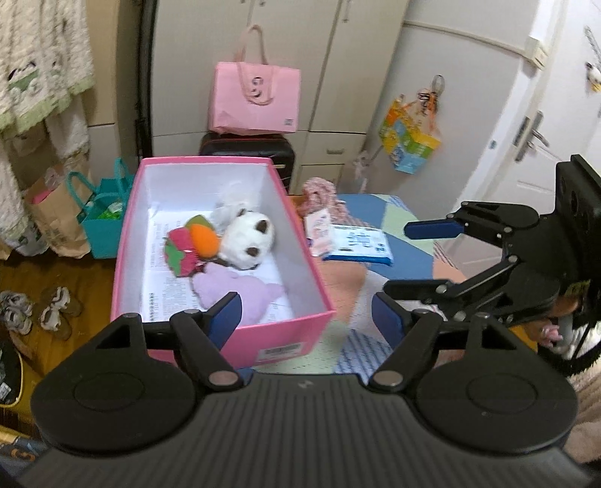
Give me the direct distance from the plush toys at (225, 255) to the pink box at (286, 338). A rough figure will do. -> 17 cm.
Give me the direct distance from pixel (118, 136) to pixel (232, 204). A rough figure will do. -> 95 cm.
Give me the direct distance from pixel (396, 49) to pixel (331, 62). A rough figure will do. -> 39 cm.
Give me the direct distance from pixel (329, 100) to pixel (529, 234). A rough figure will do. -> 116 cm.
Compute the depth difference, pixel (118, 136) minus the plush toys at (225, 255). A rough figure will do. -> 59 cm.
